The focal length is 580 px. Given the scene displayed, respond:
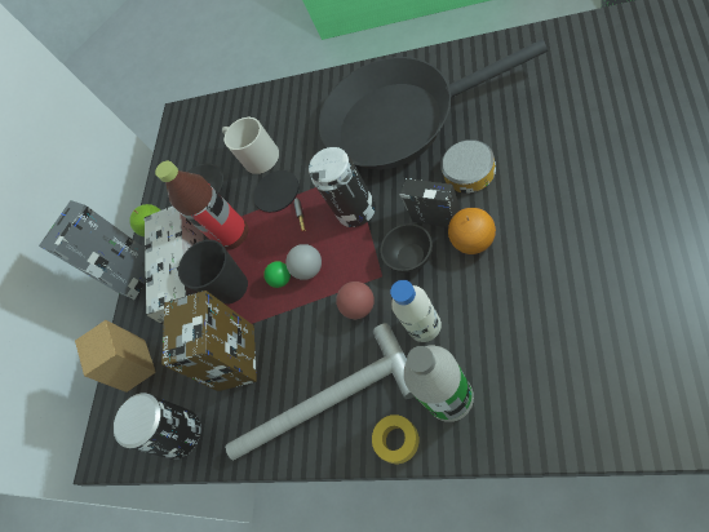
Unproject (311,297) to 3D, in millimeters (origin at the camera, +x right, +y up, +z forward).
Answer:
(-68, -51, 936)

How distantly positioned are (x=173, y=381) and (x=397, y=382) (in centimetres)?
37.8

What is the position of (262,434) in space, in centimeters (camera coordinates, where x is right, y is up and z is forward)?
(-13.0, -23.9, 83.5)

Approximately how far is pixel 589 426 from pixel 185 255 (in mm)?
641

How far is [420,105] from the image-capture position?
1034mm

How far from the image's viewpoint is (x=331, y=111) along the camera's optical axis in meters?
1.061

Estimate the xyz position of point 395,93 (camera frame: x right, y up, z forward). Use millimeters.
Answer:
(77, 319, 1065)

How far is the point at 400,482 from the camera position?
1613mm

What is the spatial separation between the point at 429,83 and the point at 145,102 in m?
2.069

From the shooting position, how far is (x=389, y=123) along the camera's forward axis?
1.039 metres

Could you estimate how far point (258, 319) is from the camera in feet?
3.119

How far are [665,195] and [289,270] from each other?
57.0 cm

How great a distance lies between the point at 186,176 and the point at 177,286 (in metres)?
0.177

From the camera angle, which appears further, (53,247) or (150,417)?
(53,247)

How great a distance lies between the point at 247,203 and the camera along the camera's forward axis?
3.509 ft

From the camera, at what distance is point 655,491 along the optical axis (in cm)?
140.6

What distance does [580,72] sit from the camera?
0.957m

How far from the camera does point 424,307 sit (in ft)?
2.500

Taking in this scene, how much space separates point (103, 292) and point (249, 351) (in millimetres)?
498
